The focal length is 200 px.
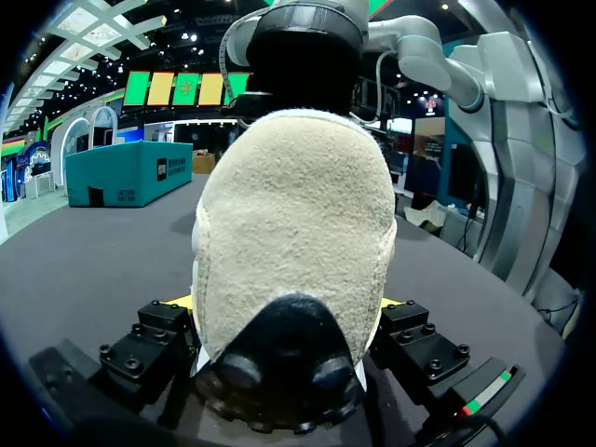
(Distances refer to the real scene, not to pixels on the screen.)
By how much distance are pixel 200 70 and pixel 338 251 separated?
19.060ft

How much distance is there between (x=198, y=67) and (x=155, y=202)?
217.81 inches

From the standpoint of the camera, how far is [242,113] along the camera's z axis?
134mm

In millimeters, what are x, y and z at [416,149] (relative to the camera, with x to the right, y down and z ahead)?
(2528, -1490, 3213)

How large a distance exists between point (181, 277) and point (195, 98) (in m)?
5.395

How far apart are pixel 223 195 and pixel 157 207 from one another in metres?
0.386

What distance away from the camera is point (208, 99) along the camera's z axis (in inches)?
151.04

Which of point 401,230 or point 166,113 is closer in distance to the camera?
point 401,230

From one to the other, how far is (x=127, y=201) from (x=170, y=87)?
5568 mm

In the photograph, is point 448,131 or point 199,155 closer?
point 448,131

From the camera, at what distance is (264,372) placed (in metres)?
0.043

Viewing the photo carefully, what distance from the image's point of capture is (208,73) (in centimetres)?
362.4

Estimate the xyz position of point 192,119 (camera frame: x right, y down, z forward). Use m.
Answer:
(-2.468, -2.562, 3.951)

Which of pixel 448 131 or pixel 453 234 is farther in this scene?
pixel 448 131

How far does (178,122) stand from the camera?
3.791m

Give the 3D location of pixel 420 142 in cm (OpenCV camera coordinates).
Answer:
(256.7, -160.0, 309.1)

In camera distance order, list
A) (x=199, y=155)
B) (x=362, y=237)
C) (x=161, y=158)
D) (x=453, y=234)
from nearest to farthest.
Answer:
(x=362, y=237), (x=161, y=158), (x=453, y=234), (x=199, y=155)

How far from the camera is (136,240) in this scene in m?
0.203

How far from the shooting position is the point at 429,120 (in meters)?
2.784

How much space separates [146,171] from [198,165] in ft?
9.265

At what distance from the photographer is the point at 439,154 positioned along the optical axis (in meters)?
2.676

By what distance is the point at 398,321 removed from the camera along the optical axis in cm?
6.3

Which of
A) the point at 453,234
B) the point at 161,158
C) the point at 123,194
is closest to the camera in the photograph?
the point at 123,194
